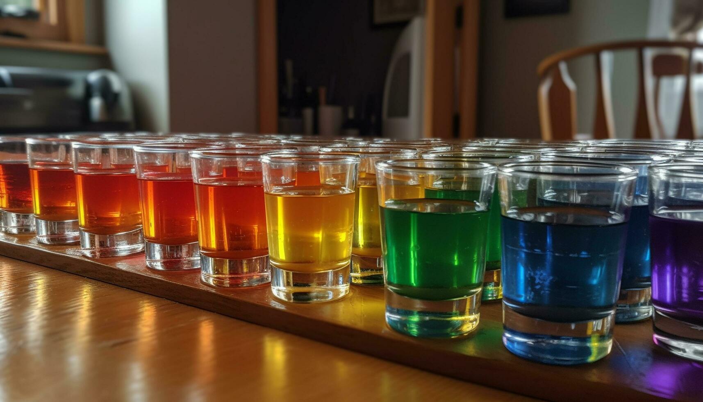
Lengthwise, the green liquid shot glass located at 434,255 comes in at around 2.3 in.
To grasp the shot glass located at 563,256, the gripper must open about 1.5 in.
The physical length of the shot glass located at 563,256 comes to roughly 2.5 in.
